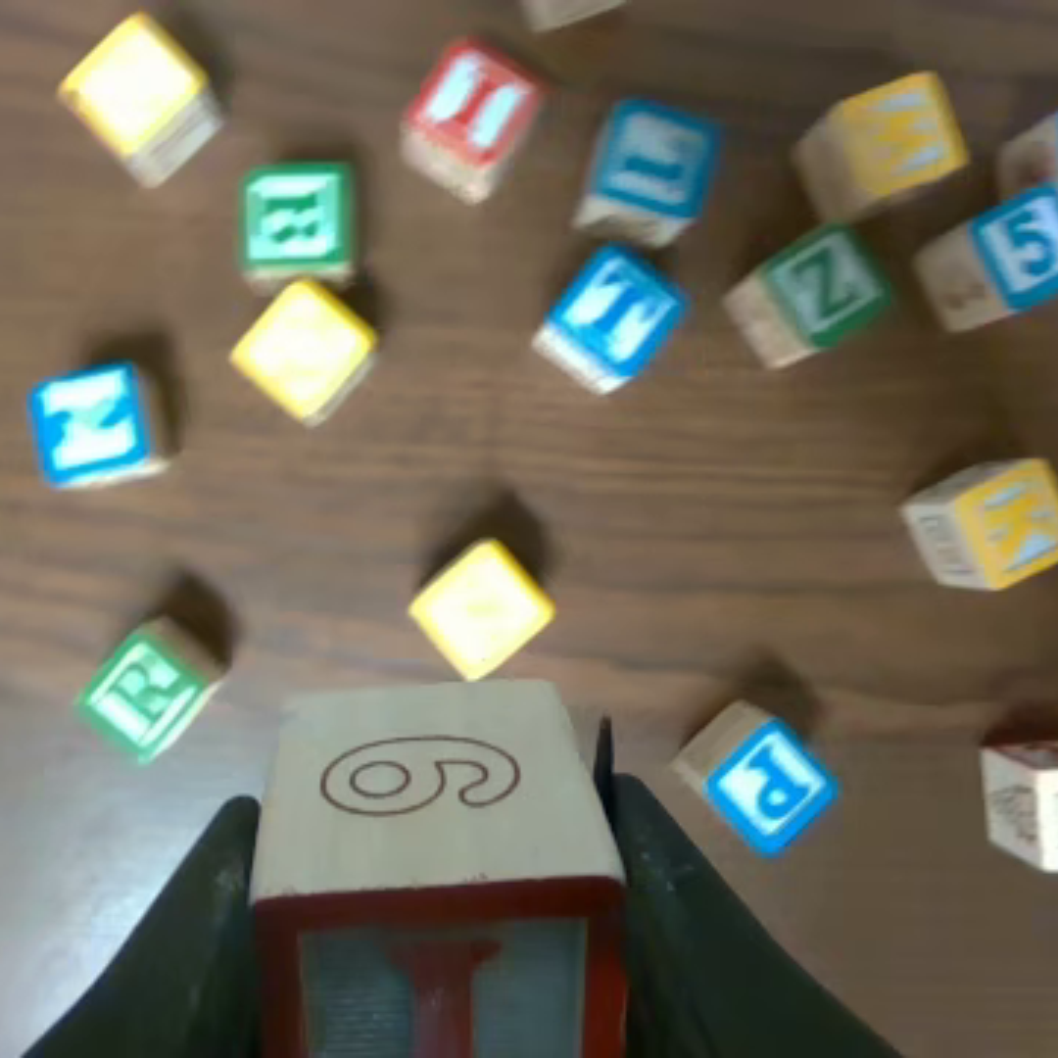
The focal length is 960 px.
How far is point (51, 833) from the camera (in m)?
0.308
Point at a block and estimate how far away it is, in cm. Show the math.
Position in the image: (991, 524)
Edge pixels: (965, 470), (1020, 580)
Size in pixels = √((1020 − 965)² + (580 − 470)²) = 123 px
Real size ≈ 3.6 cm
Distance = focal length × real size ÷ size in pixels = 960 × 3.6 ÷ 123 = 28.1 cm
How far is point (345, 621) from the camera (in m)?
0.308
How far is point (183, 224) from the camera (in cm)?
30.7
